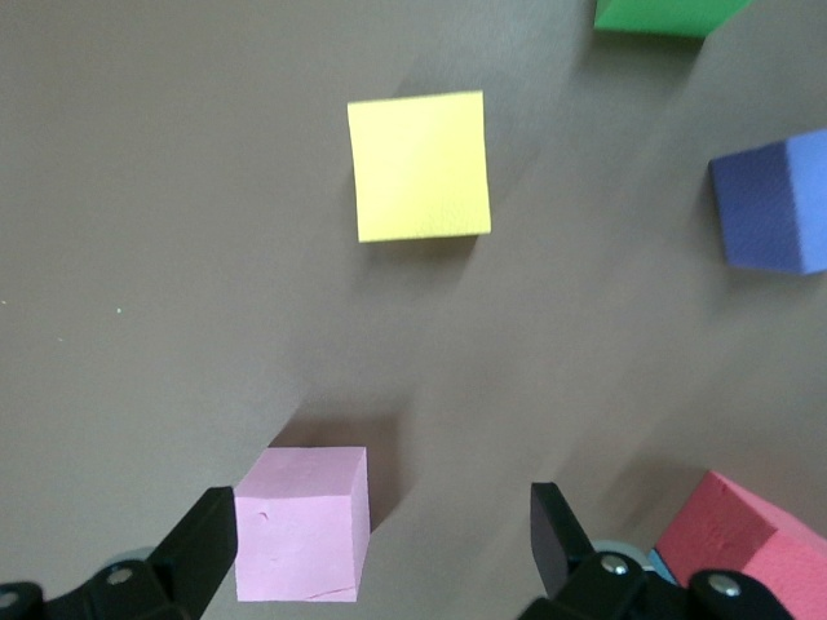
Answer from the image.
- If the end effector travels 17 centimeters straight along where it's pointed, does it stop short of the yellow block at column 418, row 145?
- No.
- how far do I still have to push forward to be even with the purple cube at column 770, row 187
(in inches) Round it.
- 3 inches.
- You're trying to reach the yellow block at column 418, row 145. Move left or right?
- Right.
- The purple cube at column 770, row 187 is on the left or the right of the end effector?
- Right.
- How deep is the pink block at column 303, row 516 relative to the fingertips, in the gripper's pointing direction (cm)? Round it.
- 8 centimeters.
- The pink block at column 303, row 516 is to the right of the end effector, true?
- No.
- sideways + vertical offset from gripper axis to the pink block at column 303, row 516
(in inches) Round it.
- Left: 2 inches, then down: 2 inches.
